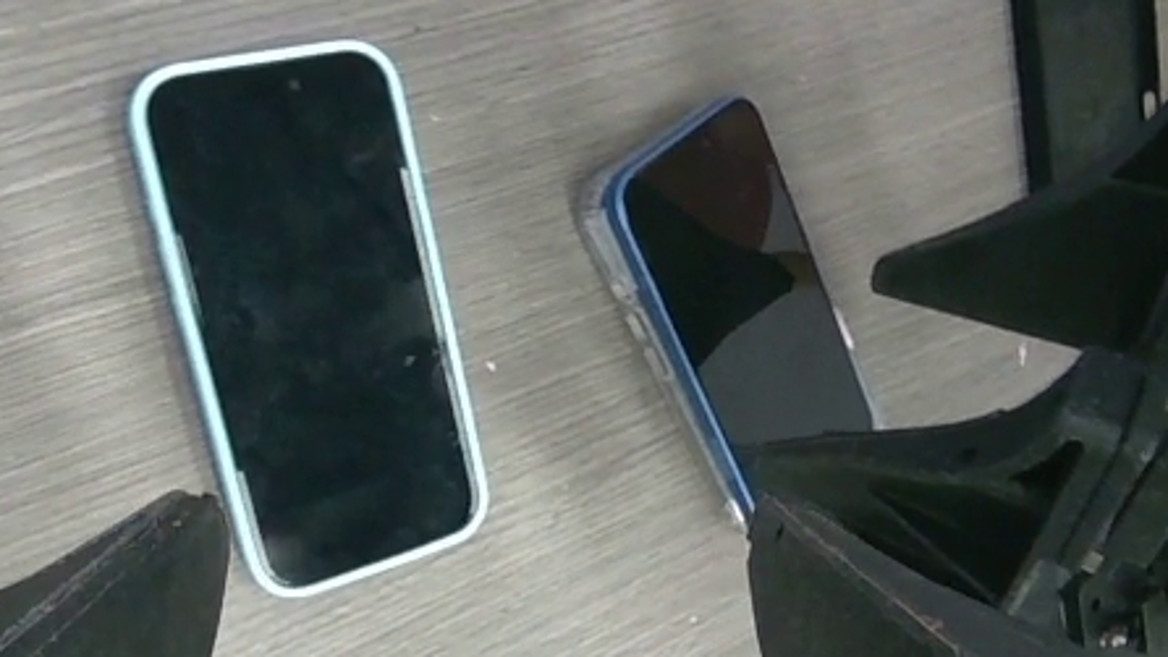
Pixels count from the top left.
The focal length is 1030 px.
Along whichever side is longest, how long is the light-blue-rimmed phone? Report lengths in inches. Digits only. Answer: 6.0
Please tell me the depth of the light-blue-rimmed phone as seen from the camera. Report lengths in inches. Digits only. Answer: 11.4
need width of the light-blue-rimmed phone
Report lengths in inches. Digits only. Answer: 3.0
